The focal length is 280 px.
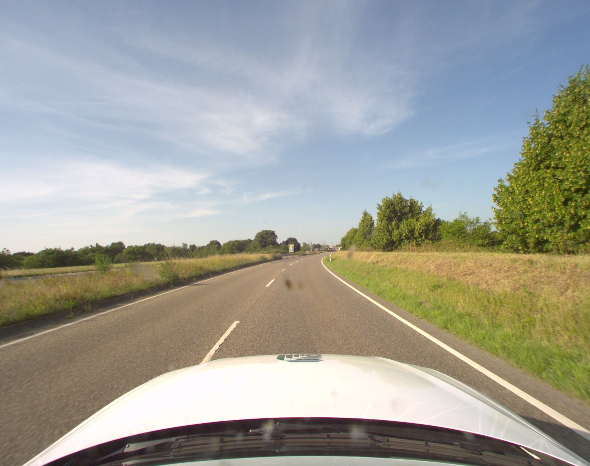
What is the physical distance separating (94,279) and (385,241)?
63.6 ft

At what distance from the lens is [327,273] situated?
1806 cm

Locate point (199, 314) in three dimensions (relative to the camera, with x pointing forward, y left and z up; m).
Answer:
(6.58, 2.33, -1.95)

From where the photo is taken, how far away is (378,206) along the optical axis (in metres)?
24.2

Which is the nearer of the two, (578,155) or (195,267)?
(578,155)

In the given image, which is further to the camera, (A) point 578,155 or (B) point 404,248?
(B) point 404,248

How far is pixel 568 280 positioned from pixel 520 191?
4.79m

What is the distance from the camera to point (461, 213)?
109 feet

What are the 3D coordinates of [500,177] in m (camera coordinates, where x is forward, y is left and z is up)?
(9.83, -7.24, 1.92)

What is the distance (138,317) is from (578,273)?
906cm

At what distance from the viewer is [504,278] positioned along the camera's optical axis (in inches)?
265

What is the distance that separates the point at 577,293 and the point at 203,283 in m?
12.5

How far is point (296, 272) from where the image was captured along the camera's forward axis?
19108mm

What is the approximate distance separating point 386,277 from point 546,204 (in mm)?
5884

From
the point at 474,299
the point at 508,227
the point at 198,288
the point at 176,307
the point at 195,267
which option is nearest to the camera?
the point at 474,299

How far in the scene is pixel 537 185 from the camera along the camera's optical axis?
8.73 metres

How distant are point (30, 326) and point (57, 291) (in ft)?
7.11

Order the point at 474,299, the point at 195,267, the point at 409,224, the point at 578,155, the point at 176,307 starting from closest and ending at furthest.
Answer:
the point at 474,299
the point at 176,307
the point at 578,155
the point at 195,267
the point at 409,224

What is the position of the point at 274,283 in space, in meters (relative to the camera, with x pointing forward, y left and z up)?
(12.91, 0.98, -2.38)

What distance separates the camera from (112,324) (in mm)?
5758

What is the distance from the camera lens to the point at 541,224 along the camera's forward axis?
27.0 feet

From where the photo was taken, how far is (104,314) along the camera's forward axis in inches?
263

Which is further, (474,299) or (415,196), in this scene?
(415,196)
